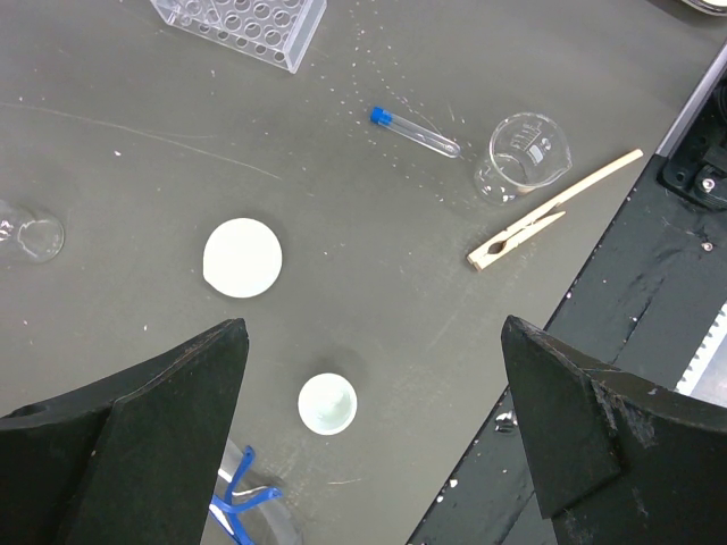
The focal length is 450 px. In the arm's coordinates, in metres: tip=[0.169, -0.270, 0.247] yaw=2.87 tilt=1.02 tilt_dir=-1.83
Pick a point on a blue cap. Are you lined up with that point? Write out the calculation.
Blue cap: at (379, 116)
Spot straight below the gripper: (378, 335)
Offset right in the picture ≈ 0.002 m
Offset up in the picture ≈ 0.191 m
Picture right, in the arm's axes = (cos(yaw), sin(yaw)) = (cos(2.87), sin(2.87)) = (-0.963, 0.268)
Picture up, in the arm's axes = (-sin(yaw), cos(yaw)) = (-0.268, -0.963)
Move = offset right * picture right + offset up * picture up = 0.002 * (-0.963, 0.268) + 0.191 * (-0.268, -0.963) = (-0.053, -0.183) m
New position = tip + move = (0.169, -0.270) + (-0.053, -0.183) = (0.116, -0.453) m
Length of the move = sqrt((-0.053)^2 + (-0.183)^2) = 0.191 m
Lined up (within 0.02 m)? 0.191 >= 0.02, so no
